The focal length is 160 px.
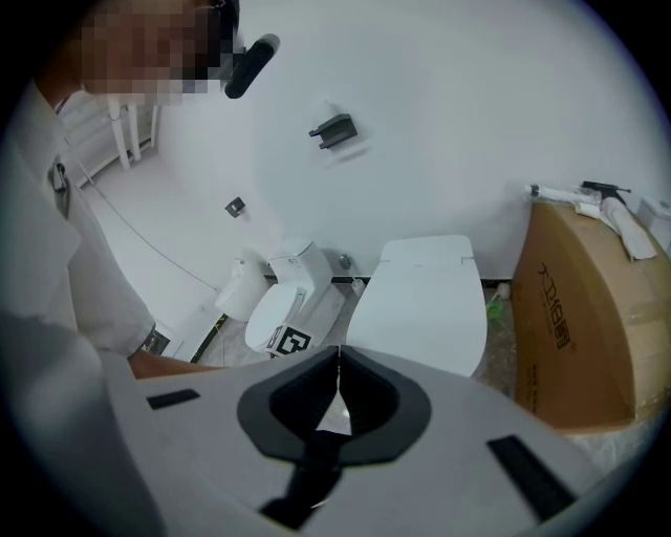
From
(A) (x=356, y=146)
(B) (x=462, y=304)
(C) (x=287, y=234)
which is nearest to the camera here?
(B) (x=462, y=304)

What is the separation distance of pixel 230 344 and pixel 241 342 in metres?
0.240

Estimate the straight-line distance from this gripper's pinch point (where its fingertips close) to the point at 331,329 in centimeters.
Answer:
114.5

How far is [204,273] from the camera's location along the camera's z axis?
1877 mm

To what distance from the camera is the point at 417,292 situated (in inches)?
21.14

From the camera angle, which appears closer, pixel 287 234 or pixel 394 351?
pixel 394 351

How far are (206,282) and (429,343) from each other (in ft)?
8.610

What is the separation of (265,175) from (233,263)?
1.200 metres

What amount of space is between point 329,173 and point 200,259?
2214mm

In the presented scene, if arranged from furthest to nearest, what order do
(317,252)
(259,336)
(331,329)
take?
(331,329), (317,252), (259,336)

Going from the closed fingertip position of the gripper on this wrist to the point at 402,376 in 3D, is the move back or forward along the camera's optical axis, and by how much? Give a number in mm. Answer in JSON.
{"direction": "back", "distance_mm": 40}

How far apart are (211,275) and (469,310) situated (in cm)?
273.3

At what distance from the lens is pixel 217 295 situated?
6.579ft

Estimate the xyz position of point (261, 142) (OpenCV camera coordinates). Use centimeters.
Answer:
(-45.7, -75.7, 74.1)

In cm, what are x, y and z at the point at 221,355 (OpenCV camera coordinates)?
(-140.1, 103.6, 151.3)

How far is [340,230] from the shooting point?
102.4 cm

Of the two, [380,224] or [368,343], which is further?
[380,224]

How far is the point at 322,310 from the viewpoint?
3.660 ft

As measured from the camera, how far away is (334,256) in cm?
124.2

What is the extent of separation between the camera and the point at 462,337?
36.5 cm

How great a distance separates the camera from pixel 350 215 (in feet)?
2.973

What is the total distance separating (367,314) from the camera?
22.63 inches

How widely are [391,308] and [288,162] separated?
0.931 m

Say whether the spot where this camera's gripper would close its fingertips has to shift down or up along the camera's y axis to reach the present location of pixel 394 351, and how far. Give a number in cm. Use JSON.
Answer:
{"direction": "down", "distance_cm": 20.2}

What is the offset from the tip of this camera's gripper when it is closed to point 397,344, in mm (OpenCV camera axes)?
(192, 183, 343)

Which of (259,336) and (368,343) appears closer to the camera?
(368,343)

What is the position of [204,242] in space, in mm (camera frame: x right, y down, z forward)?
(-1932, -379, 1884)
